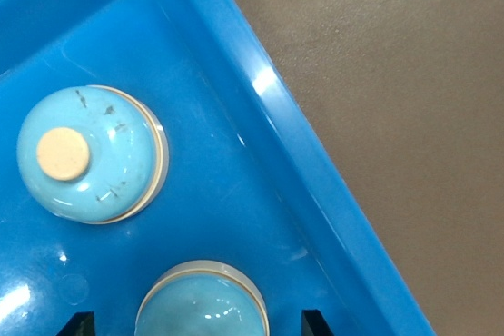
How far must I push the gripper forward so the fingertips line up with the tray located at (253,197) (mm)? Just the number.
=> 16
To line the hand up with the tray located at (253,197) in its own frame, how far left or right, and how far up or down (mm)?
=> right by 27, then up by 54
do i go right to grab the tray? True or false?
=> True.
